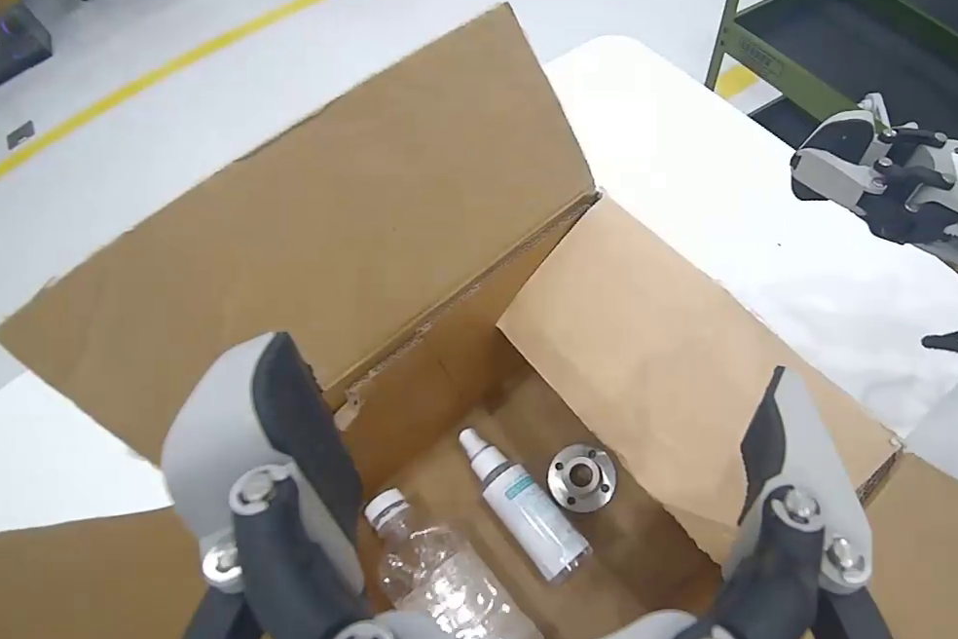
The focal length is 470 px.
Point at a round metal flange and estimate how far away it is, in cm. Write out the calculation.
Location: (580, 479)
Opposite edges: (546, 484), (616, 474)
Size in the image = √((616 - 546)² + (484 - 474)²) = 71 px
Physical size ≈ 5.7 cm
Depth = focal length × physical size / size in the image = 470 × 5.7 / 71 = 37.7 cm
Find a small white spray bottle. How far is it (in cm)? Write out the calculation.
Location: (525, 507)
Opposite edges: (460, 435), (573, 568)
Size in the image = √((573 - 460)² + (568 - 435)²) = 175 px
Physical size ≈ 13.9 cm
Depth = focal length × physical size / size in the image = 470 × 13.9 / 175 = 37.3 cm
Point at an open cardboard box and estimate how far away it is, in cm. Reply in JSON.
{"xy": [350, 218], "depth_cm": 24.1}
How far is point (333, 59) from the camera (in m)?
1.608
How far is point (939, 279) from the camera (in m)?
0.449
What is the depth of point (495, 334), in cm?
35.1
